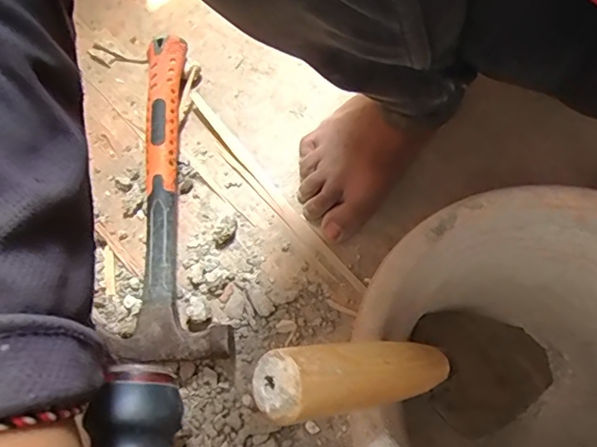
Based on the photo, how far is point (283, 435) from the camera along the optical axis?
426 millimetres

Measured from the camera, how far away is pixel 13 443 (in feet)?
0.310

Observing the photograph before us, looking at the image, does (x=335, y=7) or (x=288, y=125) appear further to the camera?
(x=288, y=125)

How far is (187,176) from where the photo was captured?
50.4cm

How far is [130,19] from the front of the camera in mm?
558

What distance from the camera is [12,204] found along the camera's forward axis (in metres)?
0.118

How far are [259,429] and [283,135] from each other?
27.1 cm

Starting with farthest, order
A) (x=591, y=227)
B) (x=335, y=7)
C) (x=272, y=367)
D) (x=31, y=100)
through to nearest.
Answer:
(x=591, y=227) → (x=272, y=367) → (x=335, y=7) → (x=31, y=100)

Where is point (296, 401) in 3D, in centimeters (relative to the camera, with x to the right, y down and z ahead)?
(-0.1, 7.1, 20.6)

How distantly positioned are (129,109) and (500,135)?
1.205 feet

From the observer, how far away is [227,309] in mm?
464

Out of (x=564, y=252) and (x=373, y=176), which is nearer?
(x=564, y=252)

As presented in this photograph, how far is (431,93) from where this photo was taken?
15.31 inches

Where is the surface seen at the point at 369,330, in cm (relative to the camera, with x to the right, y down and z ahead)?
(4.0, 6.1, 29.6)

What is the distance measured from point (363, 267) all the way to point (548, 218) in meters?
0.181

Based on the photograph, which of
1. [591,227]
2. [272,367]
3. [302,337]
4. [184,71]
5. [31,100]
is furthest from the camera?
[184,71]

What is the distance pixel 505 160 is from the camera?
1.668ft

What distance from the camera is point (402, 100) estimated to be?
380 millimetres

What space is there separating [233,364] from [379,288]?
0.642 ft

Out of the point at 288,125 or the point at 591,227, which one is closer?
the point at 591,227

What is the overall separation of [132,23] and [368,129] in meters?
0.281

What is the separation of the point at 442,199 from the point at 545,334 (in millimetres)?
154

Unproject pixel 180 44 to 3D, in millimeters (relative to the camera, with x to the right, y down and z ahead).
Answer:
(-115, -174, 513)
